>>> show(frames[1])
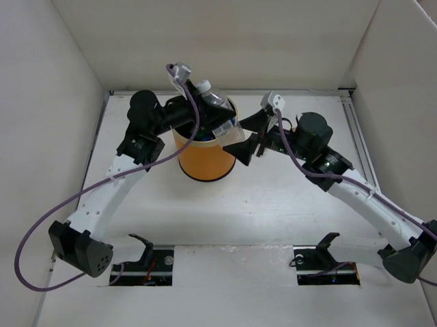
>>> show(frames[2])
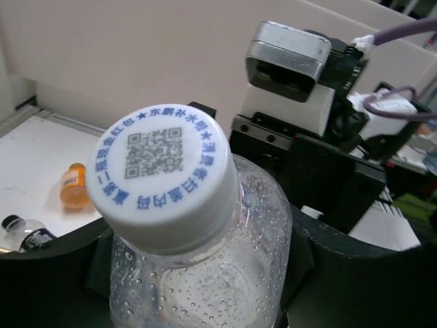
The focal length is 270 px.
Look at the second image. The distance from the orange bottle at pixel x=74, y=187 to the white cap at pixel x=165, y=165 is 0.564 m.
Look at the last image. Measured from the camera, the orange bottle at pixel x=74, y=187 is 0.549 m away.
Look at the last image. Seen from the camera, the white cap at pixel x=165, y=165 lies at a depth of 0.066 m.
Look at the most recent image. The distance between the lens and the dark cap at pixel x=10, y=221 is 0.487 m.
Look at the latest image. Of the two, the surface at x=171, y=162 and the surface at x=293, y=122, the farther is the surface at x=293, y=122.
